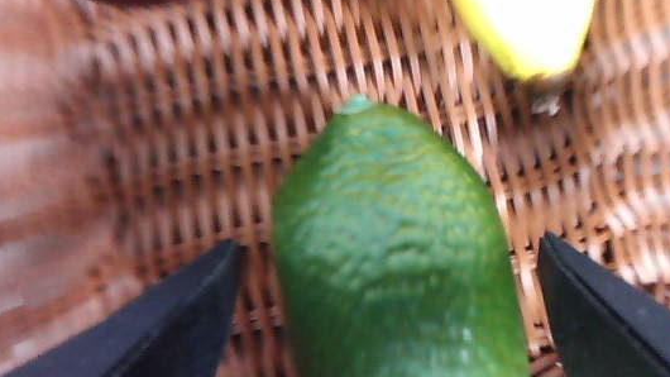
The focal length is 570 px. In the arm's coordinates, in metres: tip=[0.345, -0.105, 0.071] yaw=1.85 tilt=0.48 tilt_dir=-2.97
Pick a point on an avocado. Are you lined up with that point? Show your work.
Avocado: pixel (395, 280)
Going straight down, the gripper lands at: (395, 252)
Gap right in the picture ≈ -0.002 m
Gap up in the picture ≈ -0.003 m
Picture right, in the arm's axes = (cos(yaw), sin(yaw)) = (cos(1.85), sin(1.85)) = (-0.276, 0.961)
Picture up, in the arm's axes = (-sin(yaw), cos(yaw)) = (-0.961, -0.276)
Move = gap right × picture right + gap up × picture up = -0.002 × (-0.276, 0.961) + (-0.003) × (-0.961, -0.276) = (0.003, -0.001) m
New position = tip + move = (0.345, -0.105) + (0.003, -0.001) = (0.348, -0.106) m
Distance to move = √(0.003² + (-0.001)²) = 0.003 m
Lined up (within 0.02 m)? 0.003 < 0.02, so yes
